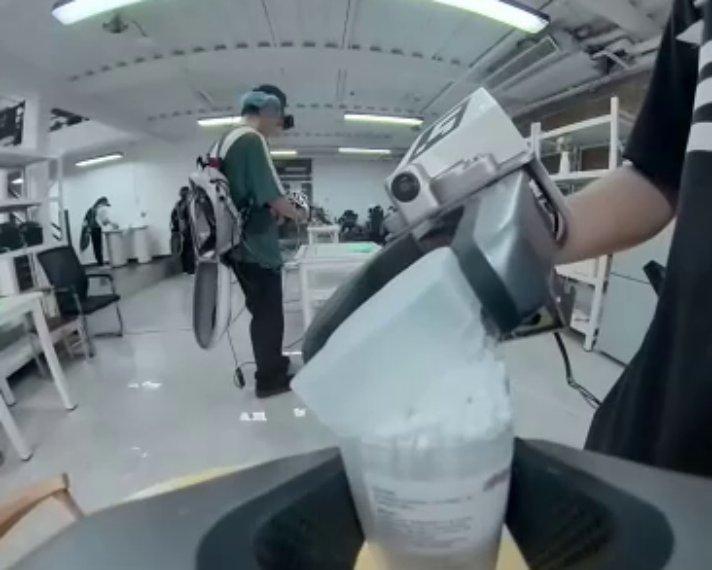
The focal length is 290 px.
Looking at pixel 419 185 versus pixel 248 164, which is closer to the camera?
pixel 419 185

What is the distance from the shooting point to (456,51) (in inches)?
106.32

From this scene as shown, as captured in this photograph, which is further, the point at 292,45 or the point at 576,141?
the point at 292,45

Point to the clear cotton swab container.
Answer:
[428,506]

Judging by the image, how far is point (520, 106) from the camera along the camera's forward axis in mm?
3371

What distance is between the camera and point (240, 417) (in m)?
1.600

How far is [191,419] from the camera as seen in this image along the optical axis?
5.200ft

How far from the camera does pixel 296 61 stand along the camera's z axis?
310.6cm

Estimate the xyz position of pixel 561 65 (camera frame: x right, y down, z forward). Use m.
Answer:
(1.876, -2.262, 2.070)

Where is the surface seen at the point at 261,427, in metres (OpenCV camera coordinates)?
(-0.534, 0.752, 1.514)

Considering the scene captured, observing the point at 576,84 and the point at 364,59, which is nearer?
the point at 576,84

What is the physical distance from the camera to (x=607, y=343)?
1.699m

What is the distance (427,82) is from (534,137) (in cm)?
203.5

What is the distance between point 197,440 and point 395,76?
14.492 feet

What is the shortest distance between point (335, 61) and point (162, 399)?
3737 mm

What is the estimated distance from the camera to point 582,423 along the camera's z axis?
1205 mm

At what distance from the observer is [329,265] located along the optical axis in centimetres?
182.6

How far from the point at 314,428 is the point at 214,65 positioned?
3943 mm
